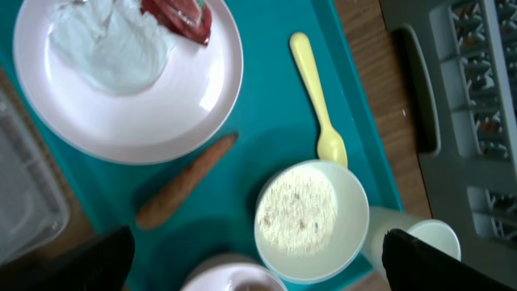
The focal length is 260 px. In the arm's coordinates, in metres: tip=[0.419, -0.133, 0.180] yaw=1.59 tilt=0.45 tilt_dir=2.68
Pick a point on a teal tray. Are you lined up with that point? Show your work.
Teal tray: at (207, 230)
Spot straight below the gripper: (219, 168)
Error right in the image ≈ -0.012 m
Error up in the image ≈ -0.067 m
Image right, in the arm's axes = (cos(yaw), sin(yaw)) = (cos(1.59), sin(1.59)) = (-0.019, 1.000)
Image up, in the arm's axes = (-sin(yaw), cos(yaw)) = (-1.000, -0.019)
Move = error right · image right + error up · image up = -0.012 · (-0.019, 1.000) + (-0.067) · (-1.000, -0.019) = (0.067, -0.011) m
Target = tip + move = (0.419, -0.133) + (0.067, -0.011) = (0.486, -0.144) m
Distance to move = √(0.067² + (-0.011)²) = 0.068 m
Lined up (within 0.02 m)? 0.068 ≥ 0.02, so no
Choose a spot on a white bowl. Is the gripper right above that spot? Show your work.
White bowl: at (309, 270)
Spot straight below the gripper: (219, 168)
Error right in the image ≈ 0.089 m
Error up in the image ≈ -0.103 m
Image right, in the arm's axes = (cos(yaw), sin(yaw)) = (cos(1.59), sin(1.59)) = (-0.019, 1.000)
Image up, in the arm's axes = (-sin(yaw), cos(yaw)) = (-1.000, -0.019)
Move = error right · image right + error up · image up = 0.089 · (-0.019, 1.000) + (-0.103) · (-1.000, -0.019) = (0.101, 0.091) m
Target = tip + move = (0.419, -0.133) + (0.101, 0.091) = (0.520, -0.042) m
Distance to move = √(0.101² + 0.091²) = 0.136 m
Lined up (within 0.02 m)? 0.136 ≥ 0.02, so no
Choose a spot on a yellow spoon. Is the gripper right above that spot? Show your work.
Yellow spoon: at (331, 145)
Spot straight below the gripper: (219, 168)
Error right in the image ≈ 0.121 m
Error up in the image ≈ 0.025 m
Image right, in the arm's axes = (cos(yaw), sin(yaw)) = (cos(1.59), sin(1.59)) = (-0.019, 1.000)
Image up, in the arm's axes = (-sin(yaw), cos(yaw)) = (-1.000, -0.019)
Move = error right · image right + error up · image up = 0.121 · (-0.019, 1.000) + 0.025 · (-1.000, -0.019) = (-0.027, 0.121) m
Target = tip + move = (0.419, -0.133) + (-0.027, 0.121) = (0.392, -0.012) m
Distance to move = √((-0.027)² + 0.121²) = 0.124 m
Lined up (within 0.02 m)? 0.124 ≥ 0.02, so no
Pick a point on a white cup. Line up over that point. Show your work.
White cup: at (431, 230)
Spot straight below the gripper: (219, 168)
Error right in the image ≈ 0.191 m
Error up in the image ≈ -0.053 m
Image right, in the arm's axes = (cos(yaw), sin(yaw)) = (cos(1.59), sin(1.59)) = (-0.019, 1.000)
Image up, in the arm's axes = (-sin(yaw), cos(yaw)) = (-1.000, -0.019)
Move = error right · image right + error up · image up = 0.191 · (-0.019, 1.000) + (-0.053) · (-1.000, -0.019) = (0.049, 0.192) m
Target = tip + move = (0.419, -0.133) + (0.049, 0.192) = (0.468, 0.059) m
Distance to move = √(0.049² + 0.192²) = 0.198 m
Lined up before moving (within 0.02 m)? 0.198 ≥ 0.02, so no
